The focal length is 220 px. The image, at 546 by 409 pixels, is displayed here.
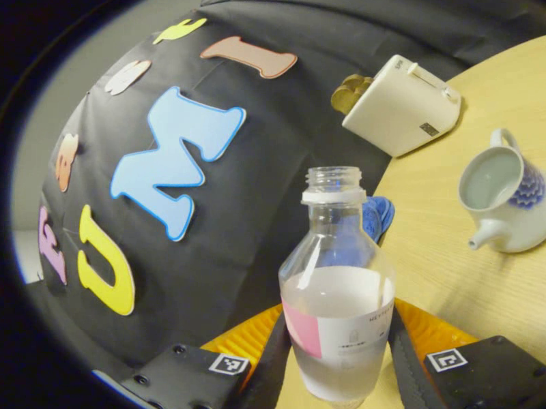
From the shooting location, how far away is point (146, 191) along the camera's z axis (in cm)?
53.5

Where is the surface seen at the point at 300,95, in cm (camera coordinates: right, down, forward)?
(5.6, -33.7, 52.3)

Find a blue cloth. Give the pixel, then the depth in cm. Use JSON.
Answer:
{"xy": [381, 215], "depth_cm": 37.3}

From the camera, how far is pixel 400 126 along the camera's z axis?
1.083 feet

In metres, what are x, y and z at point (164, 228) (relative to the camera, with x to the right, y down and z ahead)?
(-0.296, 0.069, 0.532)

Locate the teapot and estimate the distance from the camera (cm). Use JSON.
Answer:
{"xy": [509, 198], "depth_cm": 7.0}

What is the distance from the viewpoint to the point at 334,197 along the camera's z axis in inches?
3.63

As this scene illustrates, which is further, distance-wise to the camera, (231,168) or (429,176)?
(231,168)

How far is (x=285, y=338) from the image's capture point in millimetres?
99

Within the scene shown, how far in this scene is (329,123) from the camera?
516 millimetres

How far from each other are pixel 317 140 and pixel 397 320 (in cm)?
50.0

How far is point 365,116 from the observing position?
37.2 cm

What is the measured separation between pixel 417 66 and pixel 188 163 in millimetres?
555

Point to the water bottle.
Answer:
(337, 286)

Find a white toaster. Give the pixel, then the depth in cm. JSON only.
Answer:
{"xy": [400, 105], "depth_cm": 28.1}

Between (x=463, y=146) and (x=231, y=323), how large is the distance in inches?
27.76

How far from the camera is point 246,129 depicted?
52.4 centimetres

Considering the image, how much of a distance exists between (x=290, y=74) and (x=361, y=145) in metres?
0.318

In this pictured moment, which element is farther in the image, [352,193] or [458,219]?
[458,219]

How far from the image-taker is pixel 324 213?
0.313 feet

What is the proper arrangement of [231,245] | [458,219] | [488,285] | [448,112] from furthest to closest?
[231,245], [448,112], [458,219], [488,285]
